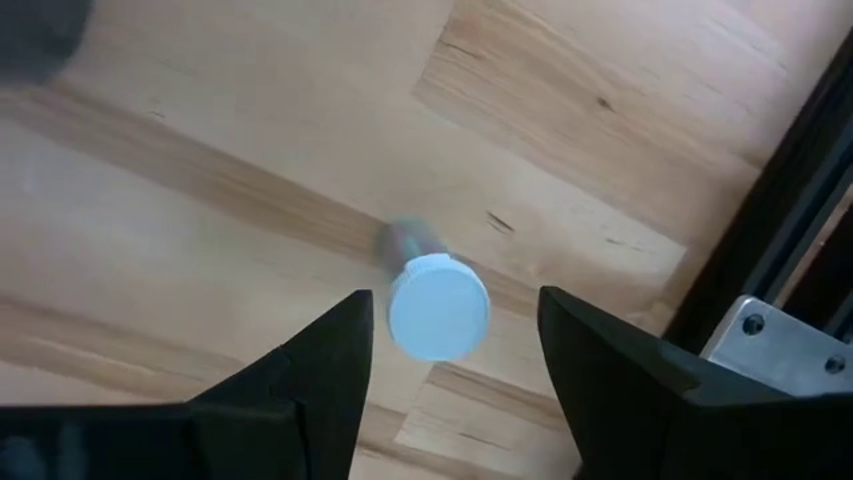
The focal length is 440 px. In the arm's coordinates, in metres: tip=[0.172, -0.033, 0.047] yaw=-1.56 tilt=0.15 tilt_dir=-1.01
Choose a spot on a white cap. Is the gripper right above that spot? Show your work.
White cap: at (437, 310)
Spot straight below the gripper: (464, 311)
Gap right in the picture ~ -0.008 m
Gap up in the picture ~ 0.002 m
Picture right, in the arm's axes = (cos(yaw), sin(yaw)) = (cos(-1.56), sin(-1.56)) = (0.011, -1.000)
Picture up, in the arm's axes = (-sin(yaw), cos(yaw)) = (1.000, 0.011)
Move = gap right * picture right + gap up * picture up = -0.008 * (0.011, -1.000) + 0.002 * (1.000, 0.011) = (0.002, 0.008) m
Target = tip + move = (0.172, -0.033) + (0.002, 0.008) = (0.174, -0.025) m
Distance to move = sqrt(0.002**2 + 0.008**2) = 0.008 m
Lined up (within 0.02 m)? 0.008 < 0.02, so yes
